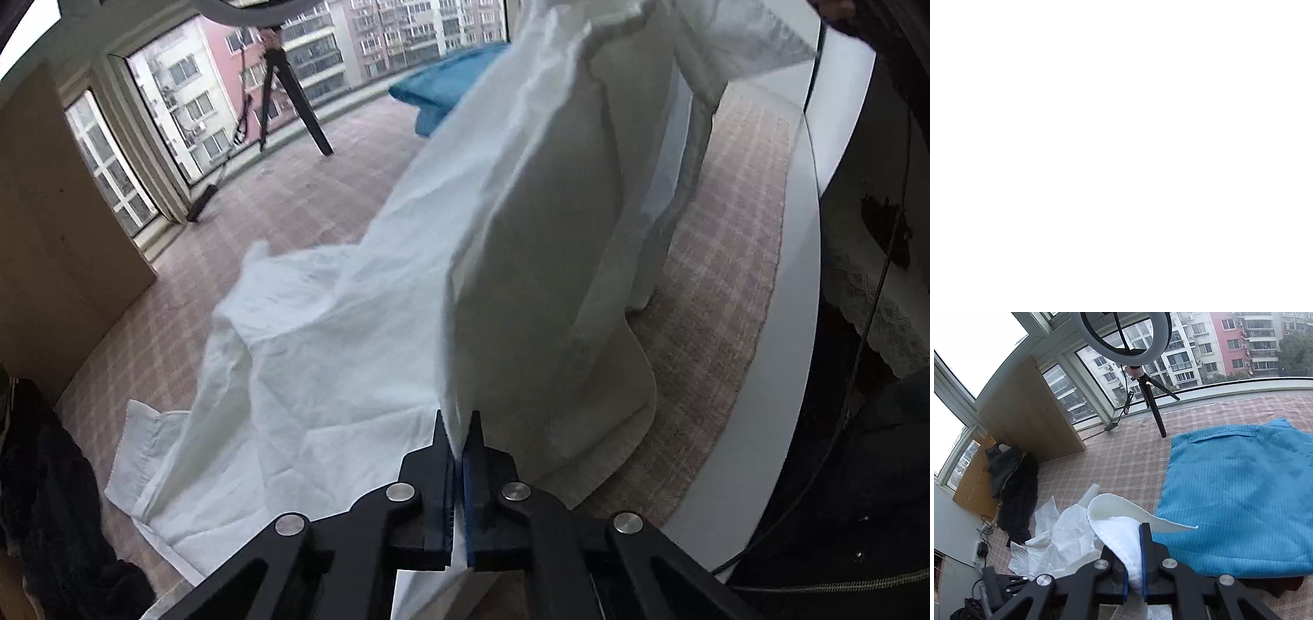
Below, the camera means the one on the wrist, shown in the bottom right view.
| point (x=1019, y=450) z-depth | 74.8 cm |
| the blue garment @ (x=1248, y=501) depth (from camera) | 21.4 cm |
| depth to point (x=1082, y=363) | 54.8 cm |
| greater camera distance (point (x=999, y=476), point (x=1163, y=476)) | point (x=999, y=476) |
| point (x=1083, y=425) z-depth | 76.8 cm |
